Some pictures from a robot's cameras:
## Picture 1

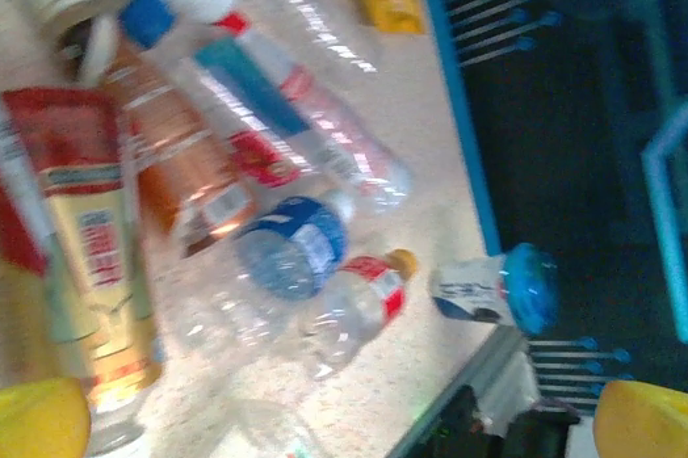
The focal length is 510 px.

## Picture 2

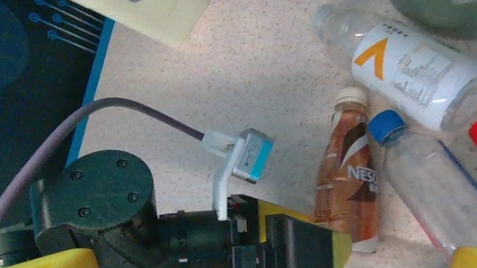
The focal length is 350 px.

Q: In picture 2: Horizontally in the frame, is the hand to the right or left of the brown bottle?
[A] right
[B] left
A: B
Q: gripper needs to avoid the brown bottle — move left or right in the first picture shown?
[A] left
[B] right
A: B
